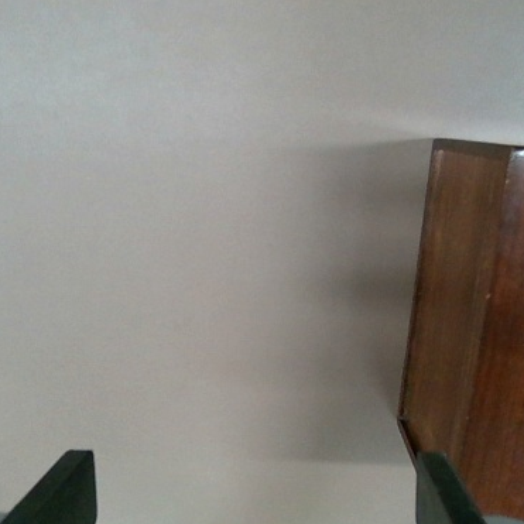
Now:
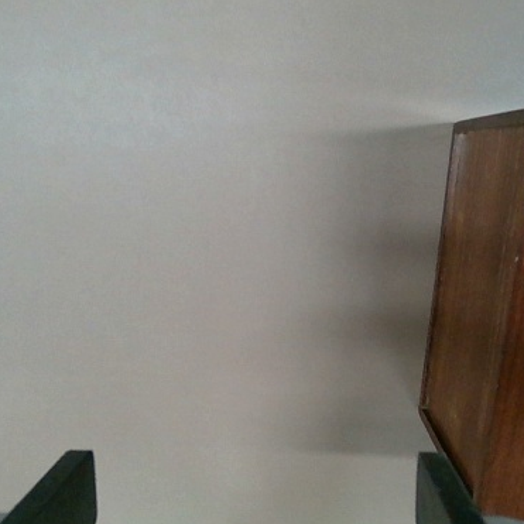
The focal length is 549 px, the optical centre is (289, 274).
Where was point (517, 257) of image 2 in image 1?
[489, 294]
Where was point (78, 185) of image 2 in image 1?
[54, 201]
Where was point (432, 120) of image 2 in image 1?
[412, 135]
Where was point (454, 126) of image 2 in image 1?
[433, 142]
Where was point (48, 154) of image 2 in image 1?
[23, 170]
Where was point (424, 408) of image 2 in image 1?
[402, 419]
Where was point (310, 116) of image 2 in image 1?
[288, 131]
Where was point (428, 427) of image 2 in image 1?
[405, 439]
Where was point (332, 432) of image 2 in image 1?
[312, 441]
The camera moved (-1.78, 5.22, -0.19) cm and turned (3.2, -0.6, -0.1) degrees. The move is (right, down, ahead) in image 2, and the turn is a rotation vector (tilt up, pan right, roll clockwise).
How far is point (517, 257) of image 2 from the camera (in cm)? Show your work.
Same point in image 1: (489, 294)
Lens distortion: small
Without the rotation = (489, 294) rotated by (-3.2, 0.6, 0.1) degrees = (496, 325)
Parallax in y = 325 - 257 = 68 px
Pixels from centre = 325 - 274 = 51 px
Depth = (focal length * move down - pixels from centre * move ahead) / parallax = (549 * 5.22 - 51 * (-0.19)) / 68 = (2865.78 - (-9.69)) / 68 = 2875.47 / 68 = 42.3 cm
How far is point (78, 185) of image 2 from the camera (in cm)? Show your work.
Same point in image 1: (54, 201)
Lens distortion: small
Without the rotation = (54, 201) rotated by (-3.2, 0.6, 0.1) degrees = (62, 232)
Parallax in y = 232 - 185 = 47 px
Pixels from centre = 232 - 274 = -42 px
Depth = (focal length * move down - pixels from centre * move ahead) / parallax = (549 * 5.22 - (-42) * (-0.19)) / 47 = (2865.78 - 7.98) / 47 = 2857.8 / 47 = 60.8 cm
